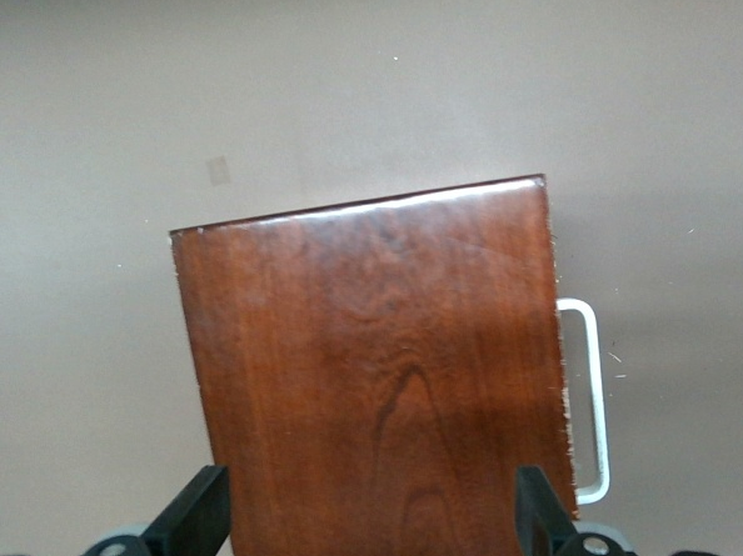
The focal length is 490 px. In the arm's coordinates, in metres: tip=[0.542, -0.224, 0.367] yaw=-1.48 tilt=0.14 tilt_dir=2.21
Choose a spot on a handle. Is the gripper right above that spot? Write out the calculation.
Handle: at (591, 494)
Spot straight below the gripper: (419, 352)
Gap right in the picture ≈ 0.132 m
Gap up in the picture ≈ -0.130 m
Picture right, in the arm's axes = (cos(yaw), sin(yaw)) = (cos(-1.48), sin(-1.48)) = (0.091, -0.996)
Picture up, in the arm's axes = (-sin(yaw), cos(yaw)) = (0.996, 0.091)
Move = gap right * picture right + gap up * picture up = 0.132 * (0.091, -0.996) + (-0.130) * (0.996, 0.091) = (-0.117, -0.143) m
New position = tip + move = (0.542, -0.224) + (-0.117, -0.143) = (0.425, -0.367) m
Distance to move = sqrt((-0.117)^2 + (-0.143)^2) = 0.185 m
Lined up (within 0.02 m)? 0.185 >= 0.02, so no
